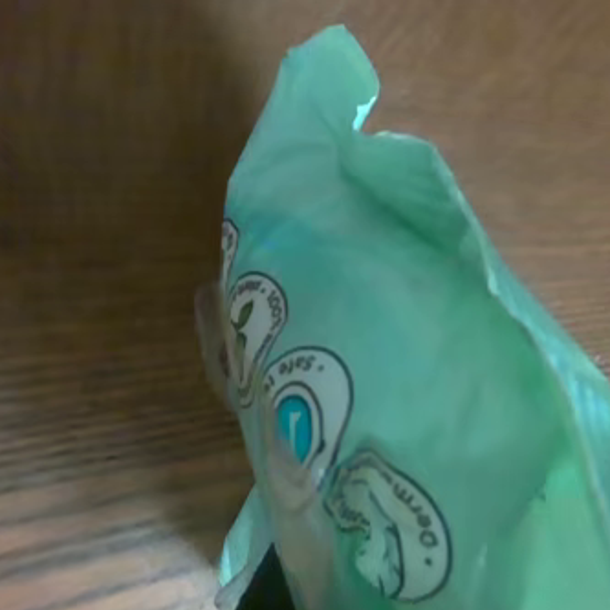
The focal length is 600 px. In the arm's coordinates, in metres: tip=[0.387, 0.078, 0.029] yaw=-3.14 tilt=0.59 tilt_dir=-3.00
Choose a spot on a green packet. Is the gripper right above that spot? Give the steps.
Green packet: pixel (462, 506)
Where the gripper would land: (268, 445)
Offset right in the picture: about -0.007 m (measured parallel to the ground, though from here the point appears right of the landing spot)
Offset up in the picture: about 0.028 m (measured parallel to the ground, though from here the point appears below the landing spot)
Picture right, in the arm's axes = (cos(yaw), sin(yaw)) = (cos(-3.14), sin(-3.14)) = (-1.000, -0.002)
Picture up, in the arm's axes = (-sin(yaw), cos(yaw)) = (0.002, -1.000)
Move = offset right * picture right + offset up * picture up = -0.007 * (-1.000, -0.002) + 0.028 * (0.002, -1.000) = (0.007, -0.028) m
Target = tip + move = (0.387, 0.078) + (0.007, -0.028) = (0.394, 0.050) m
Length of the move = sqrt(0.007^2 + (-0.028)^2) = 0.029 m
Lined up (within 0.02 m)? 0.029 >= 0.02, so no
